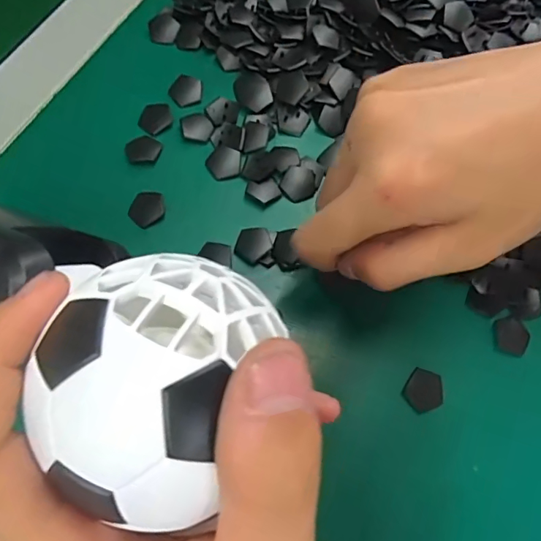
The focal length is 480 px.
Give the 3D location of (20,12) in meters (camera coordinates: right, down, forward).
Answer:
(-0.553, -0.573, 1.063)

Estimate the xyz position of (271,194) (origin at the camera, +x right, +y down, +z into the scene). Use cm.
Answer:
(0.1, -4.1, 25.7)

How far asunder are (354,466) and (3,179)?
0.759 feet

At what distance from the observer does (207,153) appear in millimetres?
266

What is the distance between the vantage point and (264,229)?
0.809 feet

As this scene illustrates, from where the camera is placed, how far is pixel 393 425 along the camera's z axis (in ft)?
0.722

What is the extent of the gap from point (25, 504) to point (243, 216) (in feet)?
0.575

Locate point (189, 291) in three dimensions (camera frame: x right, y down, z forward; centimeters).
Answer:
(-1.7, 0.4, 10.1)

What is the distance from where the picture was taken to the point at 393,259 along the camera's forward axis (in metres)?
0.179

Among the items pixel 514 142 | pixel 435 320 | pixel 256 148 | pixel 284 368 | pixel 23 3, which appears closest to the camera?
pixel 284 368

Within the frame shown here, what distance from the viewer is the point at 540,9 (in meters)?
0.299

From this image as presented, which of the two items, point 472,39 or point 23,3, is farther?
point 23,3

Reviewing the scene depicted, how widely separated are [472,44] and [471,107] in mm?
149

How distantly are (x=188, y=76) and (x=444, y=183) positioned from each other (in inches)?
7.22

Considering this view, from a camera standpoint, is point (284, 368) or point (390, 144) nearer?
point (284, 368)

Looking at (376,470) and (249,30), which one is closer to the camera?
(376,470)

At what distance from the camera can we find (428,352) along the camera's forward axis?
232 millimetres

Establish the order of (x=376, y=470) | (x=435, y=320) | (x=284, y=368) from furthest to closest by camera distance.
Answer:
(x=435, y=320) → (x=376, y=470) → (x=284, y=368)

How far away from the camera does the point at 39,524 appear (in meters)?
0.097

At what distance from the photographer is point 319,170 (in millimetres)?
260

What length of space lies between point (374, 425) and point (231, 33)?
0.761 feet

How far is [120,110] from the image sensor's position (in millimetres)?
275

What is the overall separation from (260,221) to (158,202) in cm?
5.4
